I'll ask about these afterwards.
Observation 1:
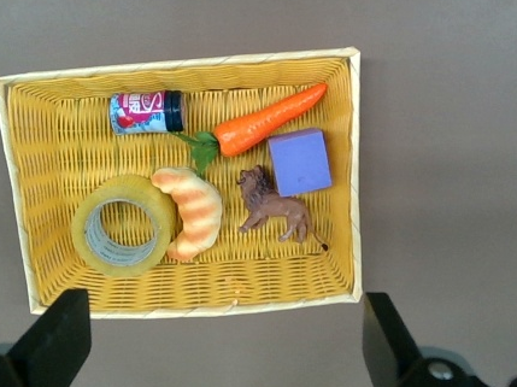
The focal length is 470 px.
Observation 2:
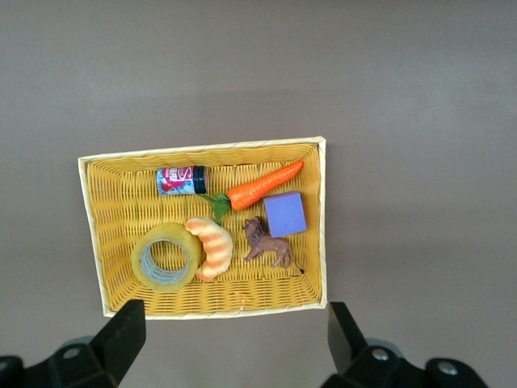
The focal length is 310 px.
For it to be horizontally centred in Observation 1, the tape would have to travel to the right.
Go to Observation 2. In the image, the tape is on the left.
